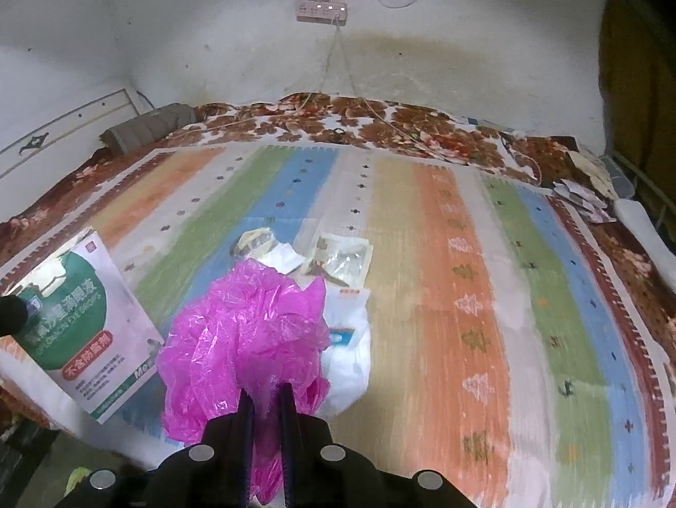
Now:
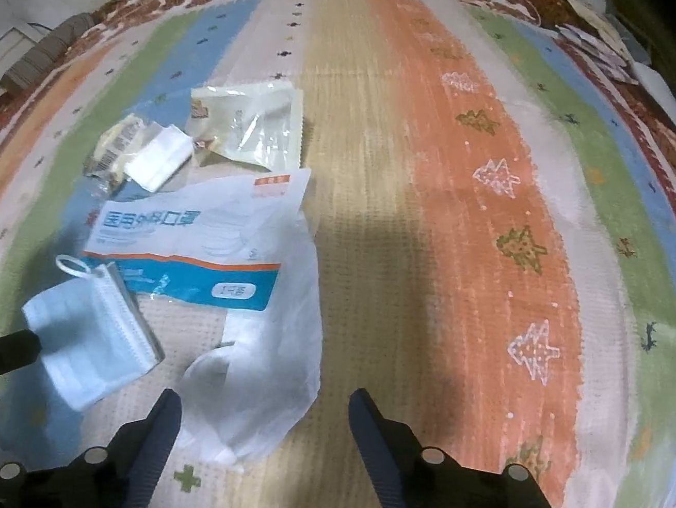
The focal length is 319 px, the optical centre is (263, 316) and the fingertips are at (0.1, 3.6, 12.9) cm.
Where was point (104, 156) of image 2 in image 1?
[244, 248]
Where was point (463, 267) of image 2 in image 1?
[441, 346]
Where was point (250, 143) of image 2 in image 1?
[342, 269]
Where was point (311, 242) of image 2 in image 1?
[368, 325]
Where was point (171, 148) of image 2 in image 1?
[287, 258]
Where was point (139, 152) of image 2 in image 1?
[267, 253]
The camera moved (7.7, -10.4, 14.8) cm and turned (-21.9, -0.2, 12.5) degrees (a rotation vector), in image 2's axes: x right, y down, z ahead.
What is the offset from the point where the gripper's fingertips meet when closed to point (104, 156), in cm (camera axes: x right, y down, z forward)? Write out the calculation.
Match in image 1: (244, 248)
Lens distortion: too large to triangulate
Estimated depth ≈ 23.2 cm
Right of the camera ≈ -14.2 cm
Down from the camera ≈ -14.2 cm
From the fingertips = (right, down, depth) − fingertips = (-14.2, -14.2, 23.2) − (0.1, 3.6, 12.9) = (-14.3, -17.8, 10.3) cm
Is that point where the fingertips would close? no
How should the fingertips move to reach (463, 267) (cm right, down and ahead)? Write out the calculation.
Match in image 1: (441, 346)
Lens distortion: too large to triangulate
Estimated depth ≈ 16.1 cm
Right of the camera ≈ 11.9 cm
Down from the camera ≈ -2.9 cm
From the fingertips = (right, down, depth) − fingertips = (11.9, -2.9, 16.1) − (0.1, 3.6, 12.9) = (11.8, -6.5, 3.2) cm
Is that point where the fingertips would close? no
